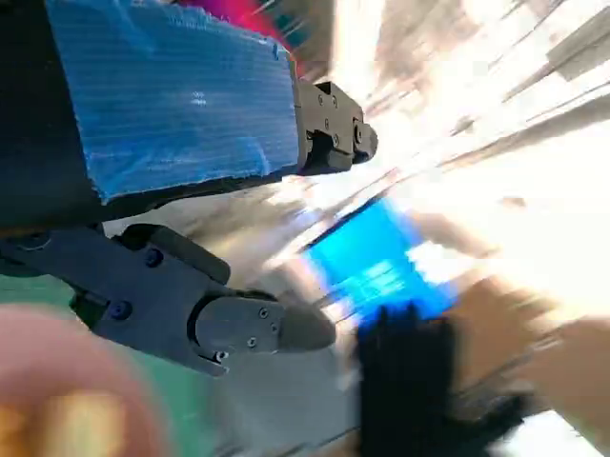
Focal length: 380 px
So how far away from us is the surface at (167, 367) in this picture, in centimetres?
around 52.5 cm
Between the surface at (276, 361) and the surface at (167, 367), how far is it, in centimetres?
around 54.6 cm
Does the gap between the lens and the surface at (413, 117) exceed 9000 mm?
no
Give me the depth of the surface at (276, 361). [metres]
around 1.031 m
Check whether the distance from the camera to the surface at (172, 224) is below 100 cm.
no
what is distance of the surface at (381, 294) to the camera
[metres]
around 1.196 m
